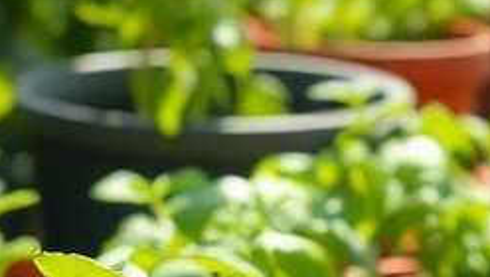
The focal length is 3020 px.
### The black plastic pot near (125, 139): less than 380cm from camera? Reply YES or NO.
YES.

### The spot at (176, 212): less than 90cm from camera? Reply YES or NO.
NO.

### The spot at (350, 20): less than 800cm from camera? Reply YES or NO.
YES.

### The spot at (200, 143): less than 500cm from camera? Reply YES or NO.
YES.

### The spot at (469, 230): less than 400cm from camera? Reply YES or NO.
YES.

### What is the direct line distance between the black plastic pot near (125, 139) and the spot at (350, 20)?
Straight line: 56.3cm.

